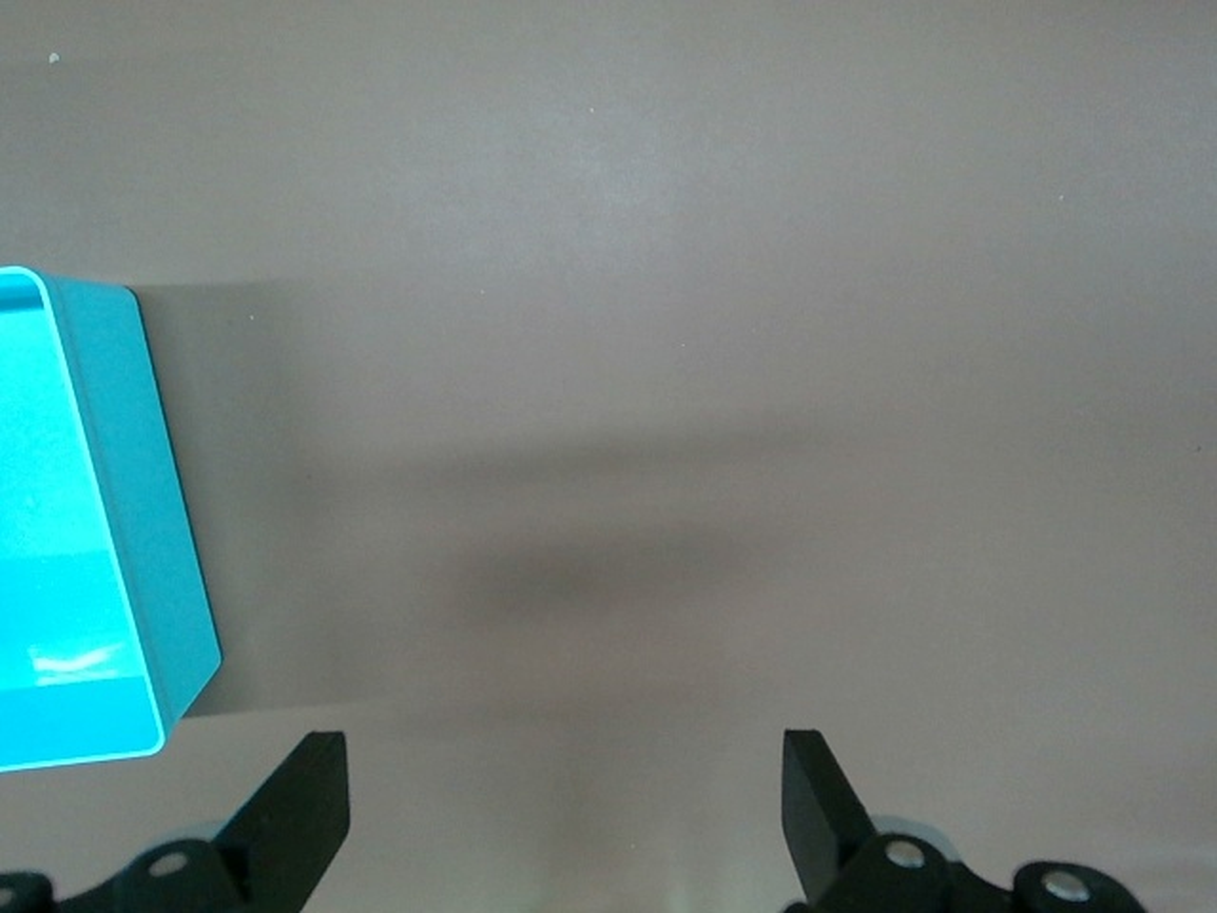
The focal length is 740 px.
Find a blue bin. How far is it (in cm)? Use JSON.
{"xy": [107, 632], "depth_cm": 57.7}
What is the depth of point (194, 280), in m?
0.522
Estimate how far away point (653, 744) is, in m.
0.619
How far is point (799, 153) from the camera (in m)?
0.513
